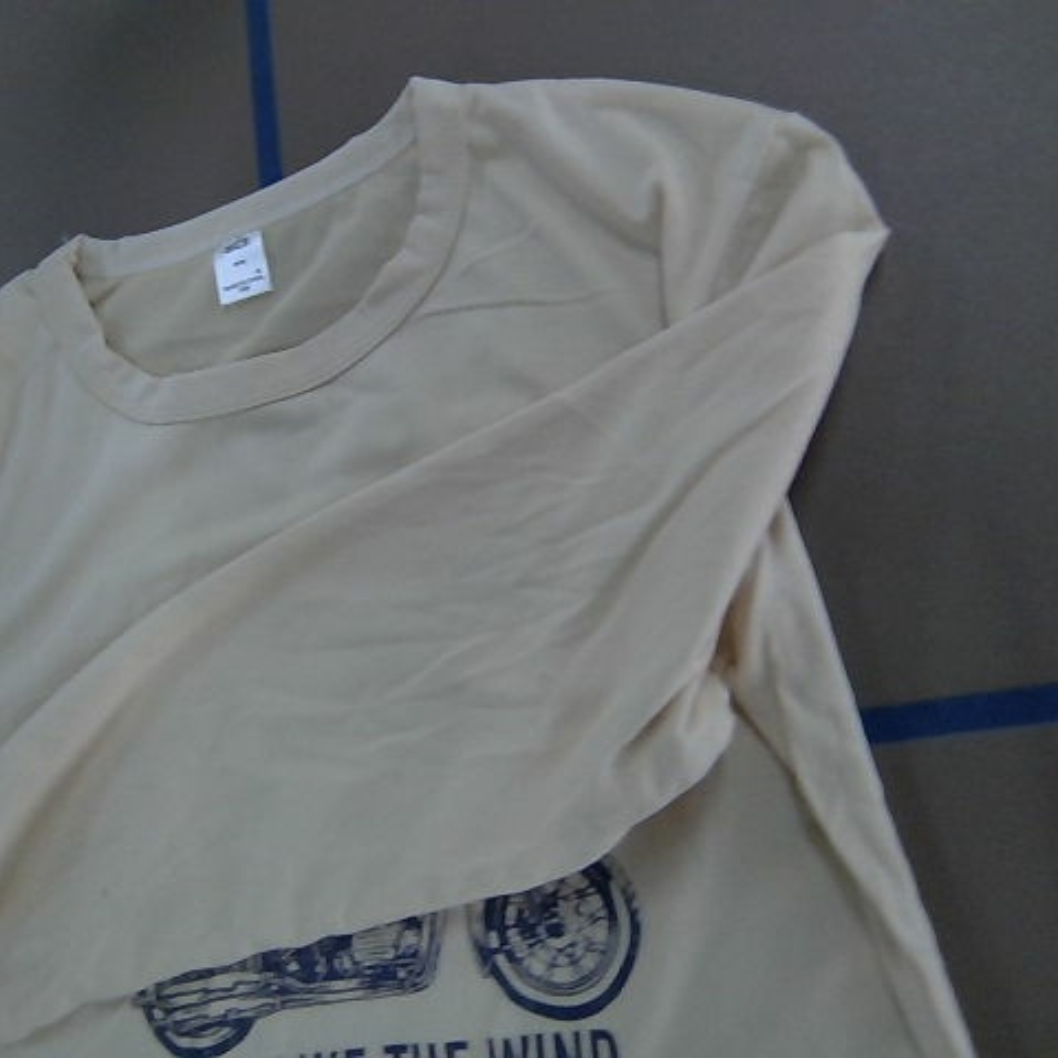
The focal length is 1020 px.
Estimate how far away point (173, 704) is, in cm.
35.8
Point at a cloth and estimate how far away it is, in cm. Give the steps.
Pixel: (206, 633)
Endpoints: (342, 146), (342, 935)
Apparent span = 935 - 146 = 789 px
True span ≈ 27.7 cm
Depth = focal length × true span / apparent span = 1020 × 27.7 / 789 = 35.8 cm
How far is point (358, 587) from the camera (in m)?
0.34
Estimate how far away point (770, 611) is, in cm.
27.9
